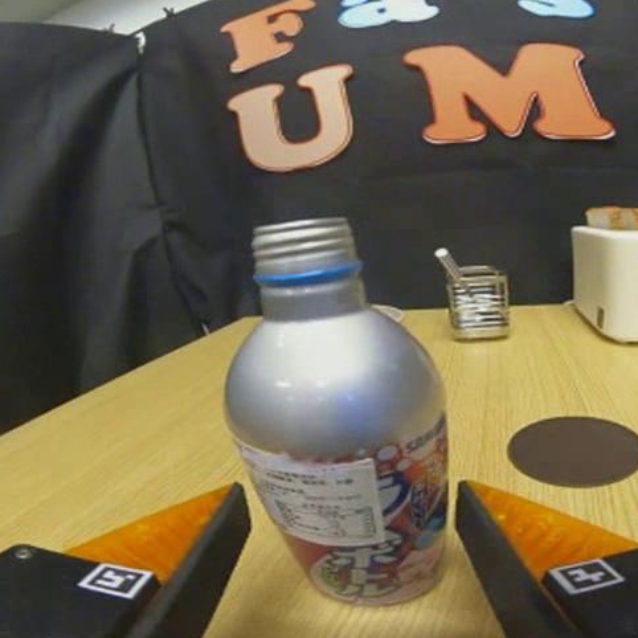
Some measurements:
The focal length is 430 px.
- deeper of the wooden table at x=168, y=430 and the silver aluminium bottle: wooden table
- the round dark brown coaster or the white toaster nearer camera: round dark brown coaster
- the silver aluminium bottle real width (millimetres): 63
